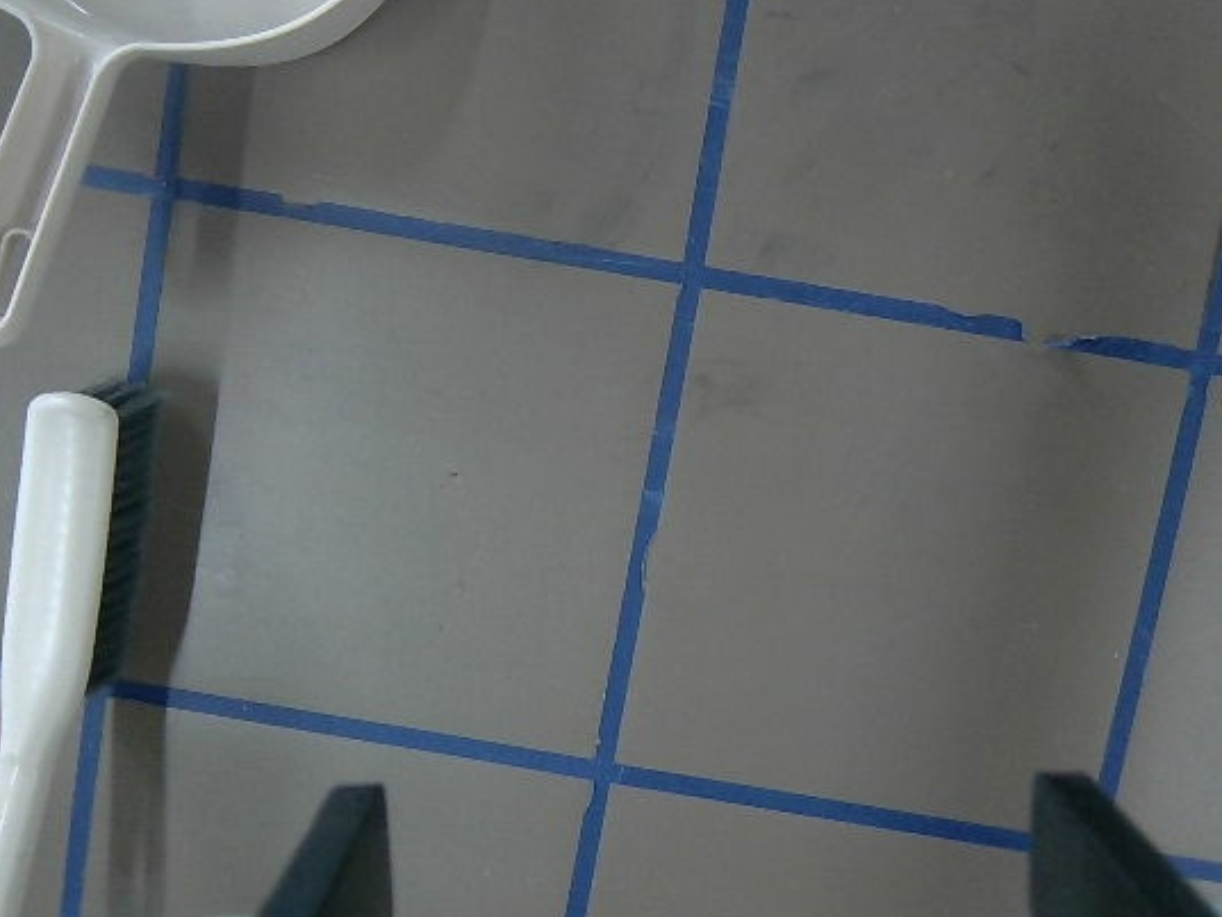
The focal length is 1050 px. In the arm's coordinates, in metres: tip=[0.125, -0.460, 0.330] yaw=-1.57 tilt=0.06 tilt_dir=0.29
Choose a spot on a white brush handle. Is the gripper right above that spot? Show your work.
White brush handle: pixel (67, 472)
Going straight down, the gripper lands at: (668, 522)
Error right in the picture ≈ -0.251 m
Error up in the picture ≈ 0.031 m
Picture right, in the arm's axes = (cos(yaw), sin(yaw)) = (cos(-1.57), sin(-1.57)) = (0.001, -1.000)
Picture up, in the arm's axes = (-sin(yaw), cos(yaw)) = (1.000, 0.001)
Move = error right × picture right + error up × picture up = -0.251 × (0.001, -1.000) + 0.031 × (1.000, 0.001) = (0.031, 0.251) m
Goal = tip + move = (0.125, -0.460) + (0.031, 0.251) = (0.156, -0.209) m
Distance to move = √(0.031² + 0.251²) = 0.253 m
Lined up (within 0.02 m)? 0.253 ≥ 0.02, so no
